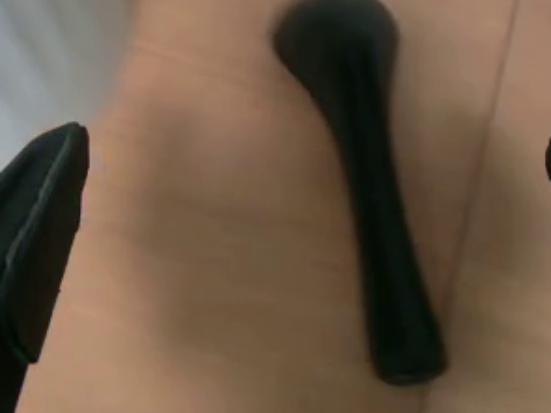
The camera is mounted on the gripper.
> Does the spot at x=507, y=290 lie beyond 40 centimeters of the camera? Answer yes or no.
No
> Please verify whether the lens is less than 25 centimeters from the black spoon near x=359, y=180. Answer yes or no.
Yes
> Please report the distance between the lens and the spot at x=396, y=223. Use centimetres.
Around 19.0 centimeters
